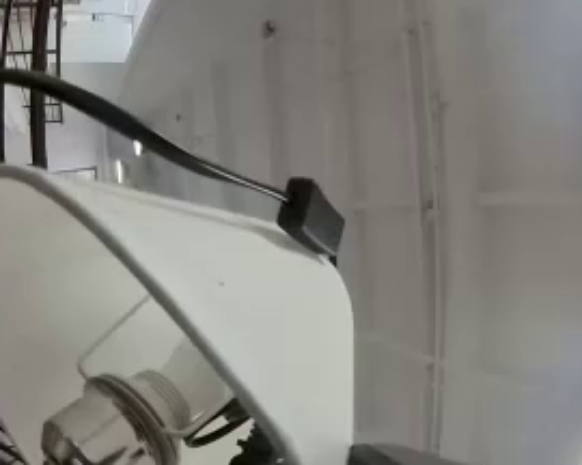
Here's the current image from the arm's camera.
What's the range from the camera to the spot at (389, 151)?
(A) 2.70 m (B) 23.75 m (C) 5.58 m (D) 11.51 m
A
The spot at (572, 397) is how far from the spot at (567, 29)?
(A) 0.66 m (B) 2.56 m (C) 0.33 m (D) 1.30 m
B
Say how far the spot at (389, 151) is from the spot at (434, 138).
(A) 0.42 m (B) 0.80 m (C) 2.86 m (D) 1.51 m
A
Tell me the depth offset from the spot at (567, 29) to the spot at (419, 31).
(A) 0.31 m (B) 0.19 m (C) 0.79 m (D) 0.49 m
C
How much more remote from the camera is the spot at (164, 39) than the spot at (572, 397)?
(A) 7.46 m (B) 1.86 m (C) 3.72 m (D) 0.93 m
C
